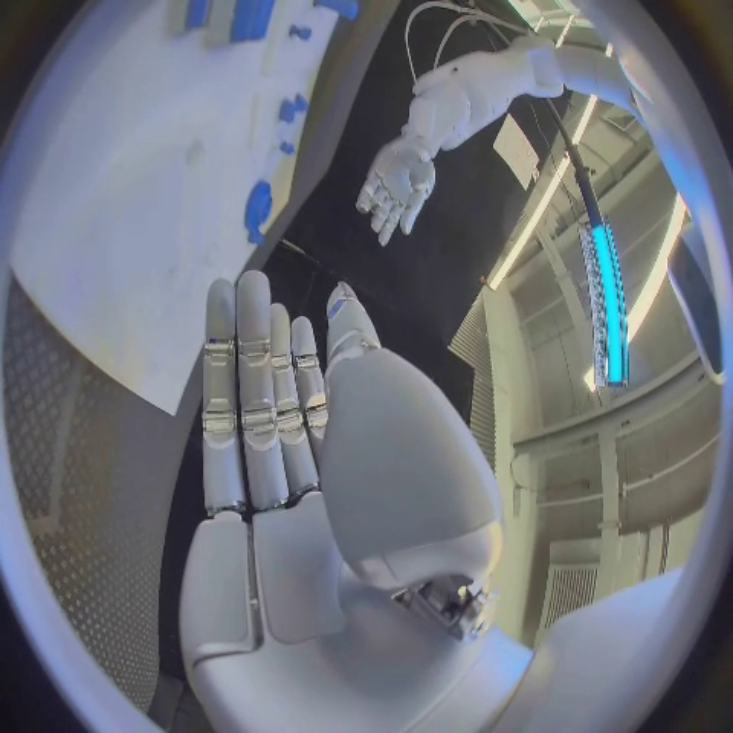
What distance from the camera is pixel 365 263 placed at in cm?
100.3

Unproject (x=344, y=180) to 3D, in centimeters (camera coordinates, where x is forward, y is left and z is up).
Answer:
(79.9, 7.1, 67.2)

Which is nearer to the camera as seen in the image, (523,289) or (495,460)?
(495,460)

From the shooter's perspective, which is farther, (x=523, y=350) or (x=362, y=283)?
(x=523, y=350)

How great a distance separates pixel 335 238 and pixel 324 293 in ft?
0.747

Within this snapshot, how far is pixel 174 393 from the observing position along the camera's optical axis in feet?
0.645

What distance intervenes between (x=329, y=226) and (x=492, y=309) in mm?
2042

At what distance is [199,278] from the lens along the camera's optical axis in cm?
18.0

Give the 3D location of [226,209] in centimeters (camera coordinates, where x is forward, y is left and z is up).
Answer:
(17.9, 15.0, 14.0)

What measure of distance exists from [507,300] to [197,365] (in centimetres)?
328.0

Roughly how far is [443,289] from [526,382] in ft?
6.054

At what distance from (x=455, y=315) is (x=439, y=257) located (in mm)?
316

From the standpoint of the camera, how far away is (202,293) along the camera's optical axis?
0.650ft

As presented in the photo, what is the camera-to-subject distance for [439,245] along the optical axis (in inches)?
37.68

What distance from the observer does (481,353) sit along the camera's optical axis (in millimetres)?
1685

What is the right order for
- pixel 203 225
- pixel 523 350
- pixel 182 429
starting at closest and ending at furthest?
pixel 203 225
pixel 182 429
pixel 523 350

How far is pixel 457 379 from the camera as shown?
3.988 feet

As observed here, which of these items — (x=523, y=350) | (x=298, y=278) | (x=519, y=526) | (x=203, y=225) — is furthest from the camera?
(x=523, y=350)

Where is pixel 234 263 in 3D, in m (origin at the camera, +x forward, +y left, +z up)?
(0.257, 0.184, 0.120)

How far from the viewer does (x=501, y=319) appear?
2.116 m

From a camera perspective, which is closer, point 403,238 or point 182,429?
point 182,429

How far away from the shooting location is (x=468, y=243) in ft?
3.099
